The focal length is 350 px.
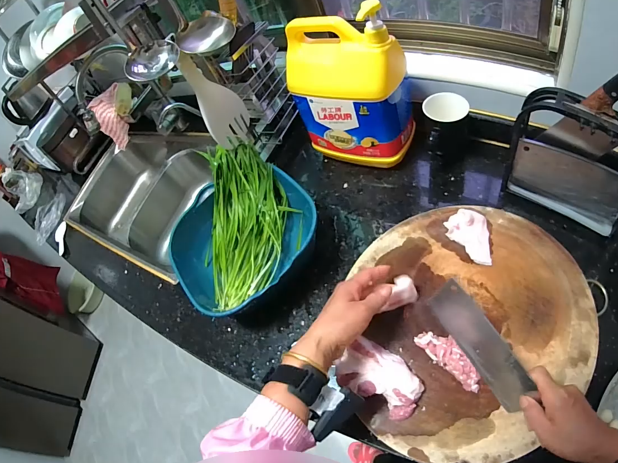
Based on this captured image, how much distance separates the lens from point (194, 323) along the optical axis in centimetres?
60.9

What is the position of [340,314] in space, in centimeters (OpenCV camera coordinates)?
(3.2, 8.7, 35.4)

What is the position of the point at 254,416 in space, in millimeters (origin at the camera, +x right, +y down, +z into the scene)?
(-58, 178, 298)

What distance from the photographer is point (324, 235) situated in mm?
625

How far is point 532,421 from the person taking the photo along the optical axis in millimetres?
253

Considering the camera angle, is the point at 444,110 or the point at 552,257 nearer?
the point at 552,257

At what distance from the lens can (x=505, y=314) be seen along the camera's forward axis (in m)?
0.401

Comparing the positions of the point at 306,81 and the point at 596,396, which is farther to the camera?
the point at 306,81

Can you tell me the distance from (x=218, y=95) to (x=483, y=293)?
0.521m

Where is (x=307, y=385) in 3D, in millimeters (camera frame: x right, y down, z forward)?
(-4, 150, 314)

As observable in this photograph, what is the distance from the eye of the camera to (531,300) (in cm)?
39.8

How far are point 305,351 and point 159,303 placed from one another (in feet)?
1.502

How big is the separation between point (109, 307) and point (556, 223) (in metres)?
2.235

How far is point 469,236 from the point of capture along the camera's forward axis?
0.465 m

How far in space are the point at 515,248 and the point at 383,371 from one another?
0.265 metres

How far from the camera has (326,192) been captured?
2.154ft

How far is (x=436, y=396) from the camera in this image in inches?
14.93

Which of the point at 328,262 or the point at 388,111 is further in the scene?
the point at 328,262

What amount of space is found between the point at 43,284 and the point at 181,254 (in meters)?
1.542

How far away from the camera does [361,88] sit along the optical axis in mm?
484

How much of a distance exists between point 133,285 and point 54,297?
1.377 metres
